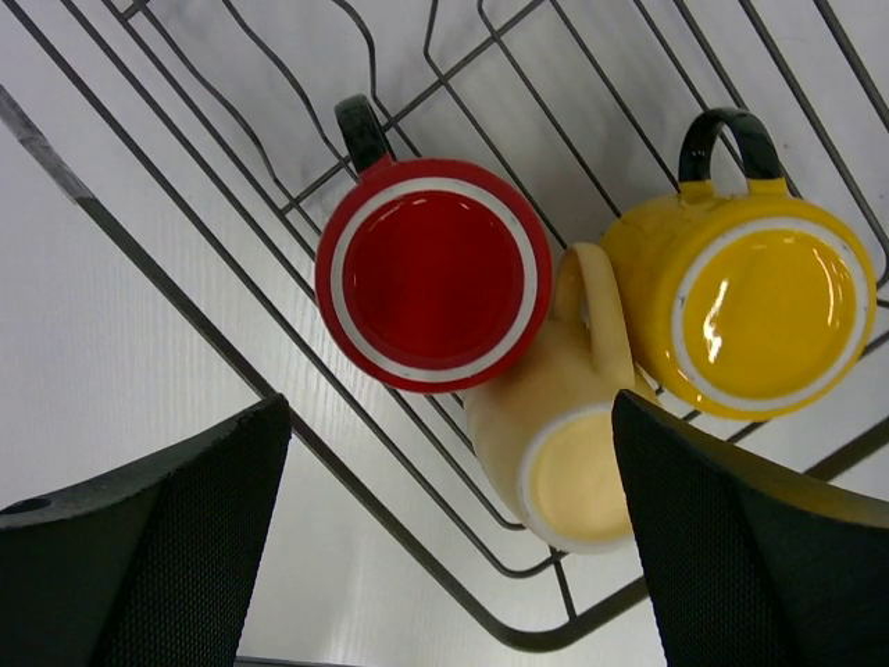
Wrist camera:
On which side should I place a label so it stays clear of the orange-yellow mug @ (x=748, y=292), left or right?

left

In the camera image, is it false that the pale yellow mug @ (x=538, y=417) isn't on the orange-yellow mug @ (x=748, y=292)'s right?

no

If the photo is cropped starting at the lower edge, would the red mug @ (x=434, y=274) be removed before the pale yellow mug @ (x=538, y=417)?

no

